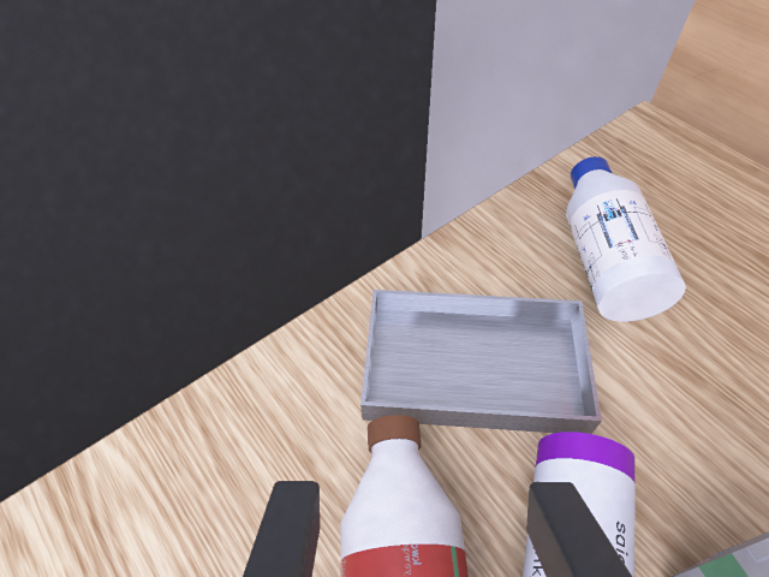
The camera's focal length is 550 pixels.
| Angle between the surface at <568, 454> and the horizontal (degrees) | 32 |
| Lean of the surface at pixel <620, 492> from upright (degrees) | 60 |
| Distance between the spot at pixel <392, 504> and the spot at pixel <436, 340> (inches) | 5.6 |
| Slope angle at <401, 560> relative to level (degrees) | 3 |
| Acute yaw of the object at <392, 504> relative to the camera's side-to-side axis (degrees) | 87 |
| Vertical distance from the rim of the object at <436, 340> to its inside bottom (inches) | 0.8 |
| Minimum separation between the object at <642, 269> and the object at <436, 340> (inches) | 0.4 |
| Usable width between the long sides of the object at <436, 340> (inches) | 3.2 |
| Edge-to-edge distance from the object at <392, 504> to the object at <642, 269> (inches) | 6.0 |
